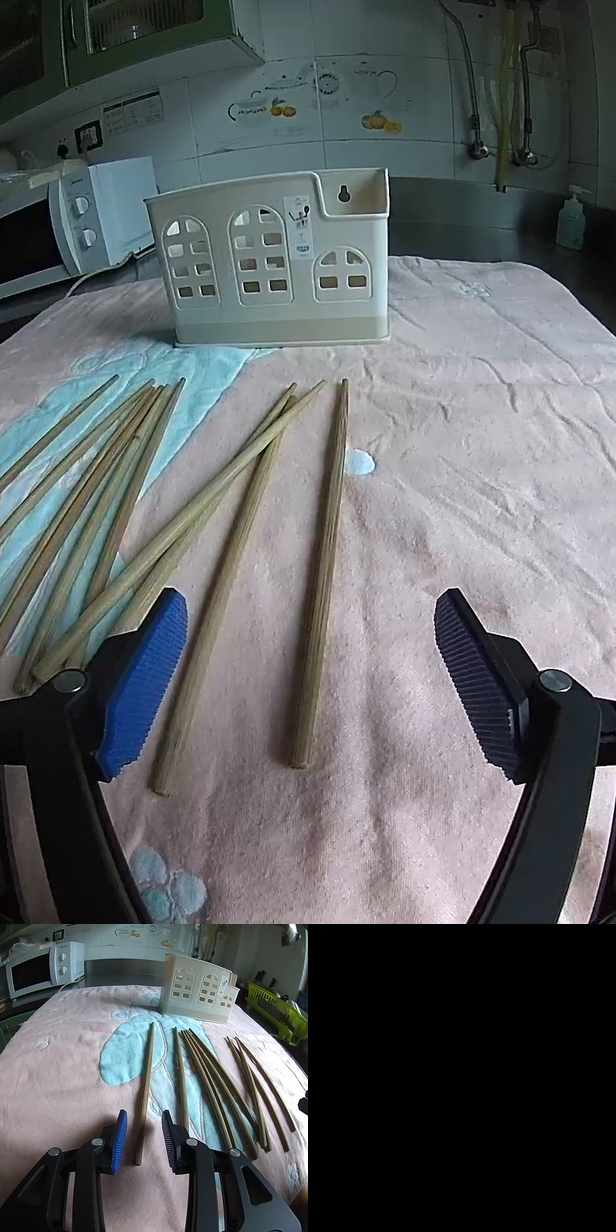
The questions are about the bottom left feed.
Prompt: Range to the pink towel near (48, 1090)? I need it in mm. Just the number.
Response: 137

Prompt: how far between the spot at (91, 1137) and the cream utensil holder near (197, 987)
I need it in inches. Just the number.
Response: 12.8

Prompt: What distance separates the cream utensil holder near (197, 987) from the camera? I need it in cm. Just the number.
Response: 26.3

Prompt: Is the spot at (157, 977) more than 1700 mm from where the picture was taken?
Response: no

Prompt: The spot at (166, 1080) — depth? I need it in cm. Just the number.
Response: 17.7

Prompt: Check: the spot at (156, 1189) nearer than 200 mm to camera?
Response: yes

